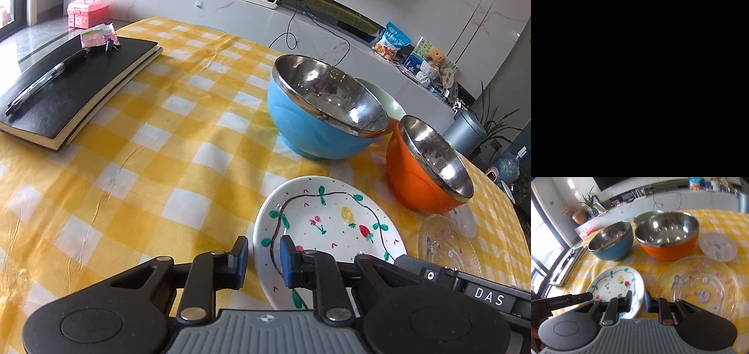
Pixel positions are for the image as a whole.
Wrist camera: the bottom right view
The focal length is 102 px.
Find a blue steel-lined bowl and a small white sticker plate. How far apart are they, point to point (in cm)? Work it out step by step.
Blue steel-lined bowl: at (612, 246), depth ≈ 20.5 cm
Small white sticker plate: at (717, 246), depth ≈ 17.2 cm
Offset across the image ≈ 23.0 cm
Depth offset = 20.5 − 17.2 = 3.3 cm
Total distance = √(offset across the image² + depth offset²) = √(23.0² + 3.3²) = 23.2 cm
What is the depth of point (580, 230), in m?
1.837
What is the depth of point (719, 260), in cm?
15.2
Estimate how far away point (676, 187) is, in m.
1.072
